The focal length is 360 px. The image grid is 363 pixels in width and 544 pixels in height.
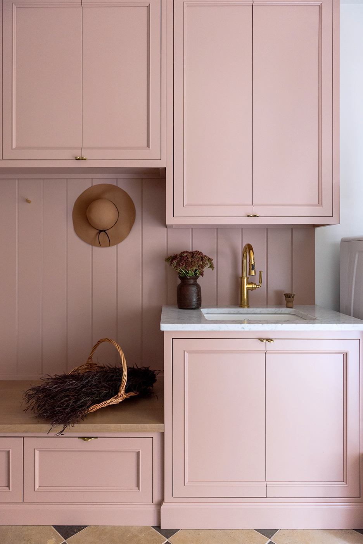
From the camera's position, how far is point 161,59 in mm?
1784

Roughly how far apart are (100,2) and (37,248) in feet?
4.38

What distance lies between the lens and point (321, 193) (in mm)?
1809

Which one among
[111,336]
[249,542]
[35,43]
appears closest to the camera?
[249,542]

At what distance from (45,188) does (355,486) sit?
7.31 feet

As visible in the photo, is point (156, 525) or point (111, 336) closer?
point (156, 525)

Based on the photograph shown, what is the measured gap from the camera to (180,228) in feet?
7.07

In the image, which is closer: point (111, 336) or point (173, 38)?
point (173, 38)

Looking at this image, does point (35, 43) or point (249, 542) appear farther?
point (35, 43)

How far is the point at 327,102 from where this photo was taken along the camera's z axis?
5.88 ft

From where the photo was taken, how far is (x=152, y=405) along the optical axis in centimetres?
180

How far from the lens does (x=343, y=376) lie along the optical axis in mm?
1606

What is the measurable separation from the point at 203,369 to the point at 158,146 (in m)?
1.10

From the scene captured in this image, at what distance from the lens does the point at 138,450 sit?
1.62m

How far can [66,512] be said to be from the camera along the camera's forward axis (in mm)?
1624

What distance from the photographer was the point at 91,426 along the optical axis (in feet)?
5.24

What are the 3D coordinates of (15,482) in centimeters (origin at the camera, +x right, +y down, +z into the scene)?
(-75, 95, 163)

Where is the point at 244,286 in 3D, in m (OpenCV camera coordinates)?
(0.36, 0.08, 2.05)

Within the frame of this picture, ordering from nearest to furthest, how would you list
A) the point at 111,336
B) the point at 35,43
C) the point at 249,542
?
the point at 249,542 → the point at 35,43 → the point at 111,336

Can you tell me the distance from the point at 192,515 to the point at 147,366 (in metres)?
0.82

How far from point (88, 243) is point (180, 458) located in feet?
4.17

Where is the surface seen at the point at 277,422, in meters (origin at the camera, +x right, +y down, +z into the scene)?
(0.42, 0.67, 1.60)

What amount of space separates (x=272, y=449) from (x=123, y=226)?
1.40 metres
